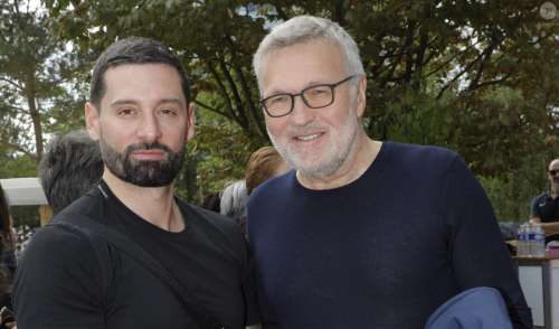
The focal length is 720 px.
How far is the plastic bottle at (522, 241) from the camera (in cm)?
759.4
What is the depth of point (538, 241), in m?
7.465
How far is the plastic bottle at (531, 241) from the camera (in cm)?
748.4
